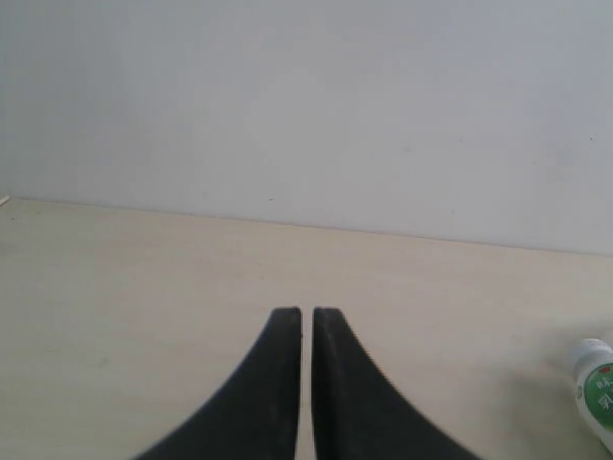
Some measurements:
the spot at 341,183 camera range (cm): 67.2
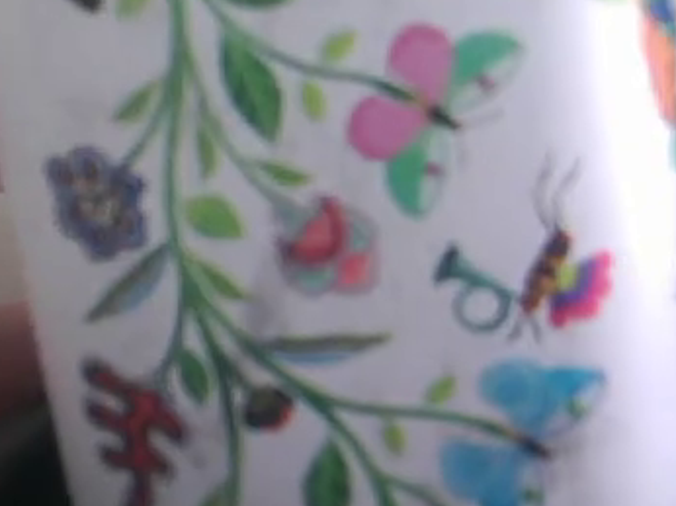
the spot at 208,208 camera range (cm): 8.2
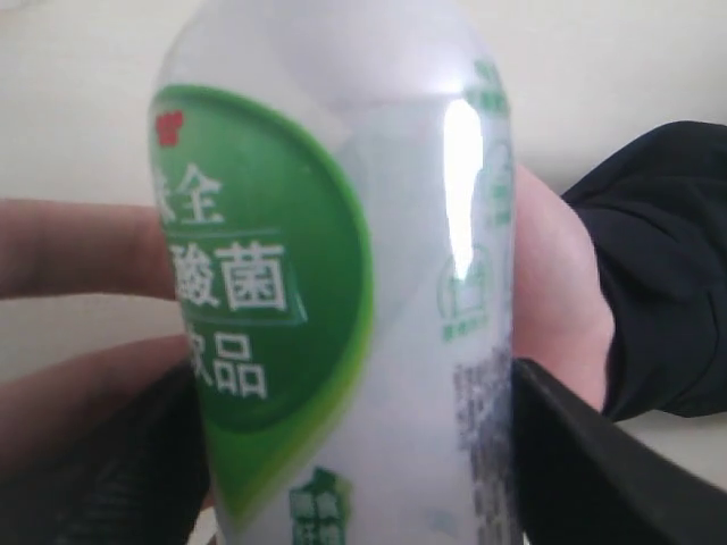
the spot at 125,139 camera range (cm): 19.8
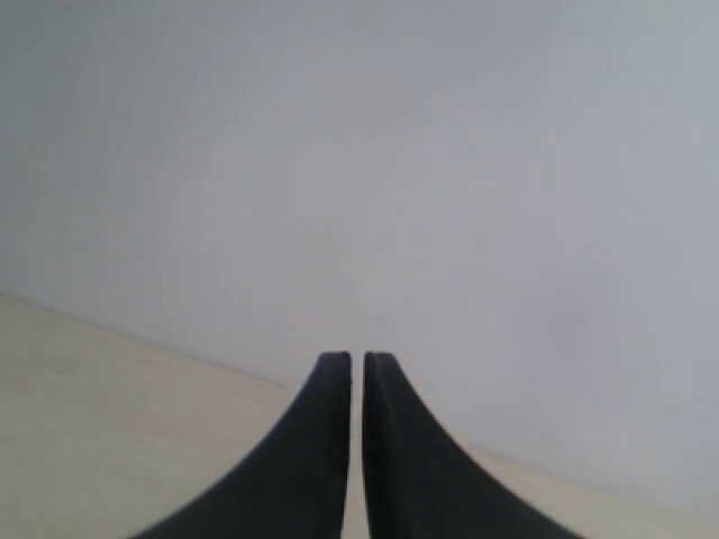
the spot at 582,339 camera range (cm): 66.6
